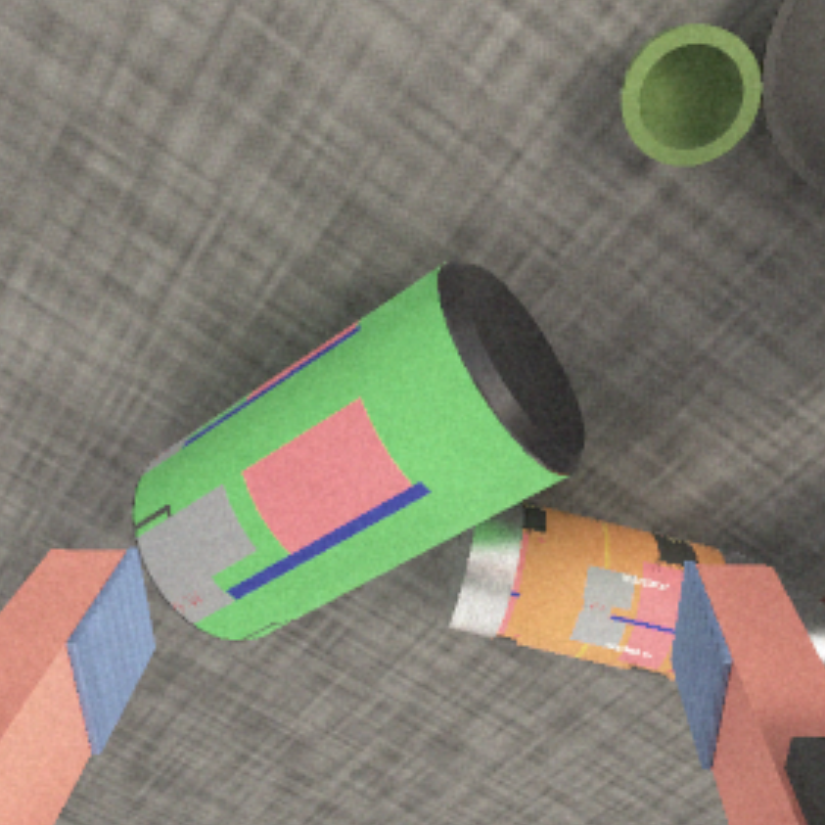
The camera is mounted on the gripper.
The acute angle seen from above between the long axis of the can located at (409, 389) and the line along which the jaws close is 37°.
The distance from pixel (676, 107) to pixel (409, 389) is 10.2 centimetres.
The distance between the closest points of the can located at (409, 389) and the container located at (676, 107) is 5.2 centimetres.
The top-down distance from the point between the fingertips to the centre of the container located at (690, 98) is 8.6 centimetres.
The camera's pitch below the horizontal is 57°.
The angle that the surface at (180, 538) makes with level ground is 34°.
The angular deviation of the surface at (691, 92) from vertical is 90°.
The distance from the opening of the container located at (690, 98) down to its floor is 1.3 centimetres.
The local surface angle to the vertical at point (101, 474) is 90°.
